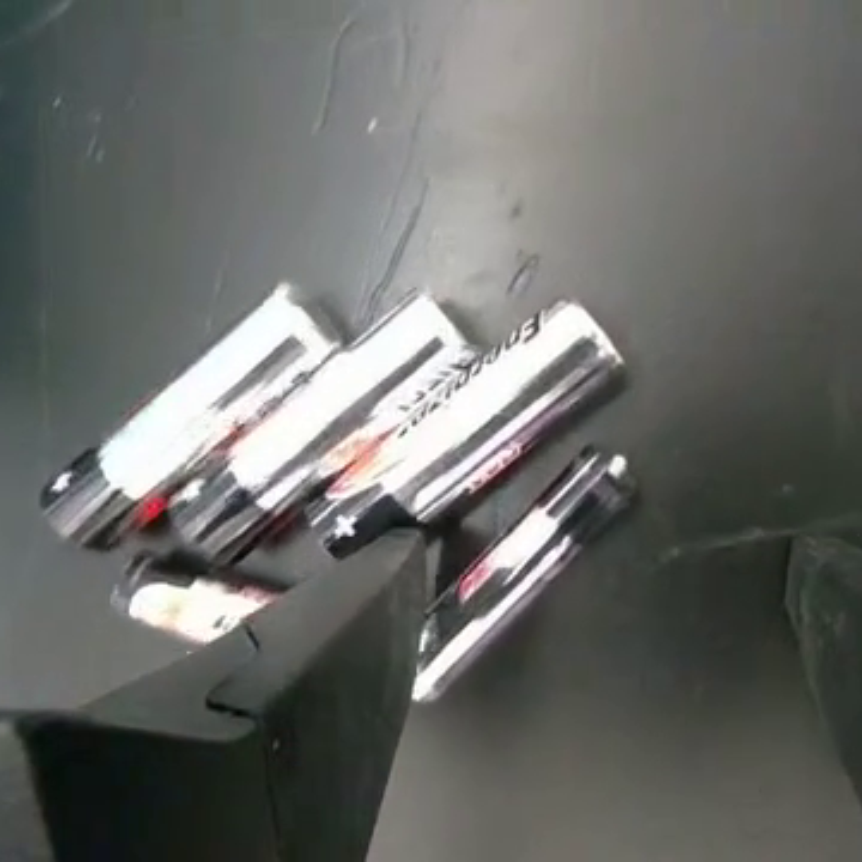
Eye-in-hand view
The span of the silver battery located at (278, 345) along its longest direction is 2.1 in.
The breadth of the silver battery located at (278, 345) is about 0.5 in.
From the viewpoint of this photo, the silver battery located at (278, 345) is 4.6 in away.
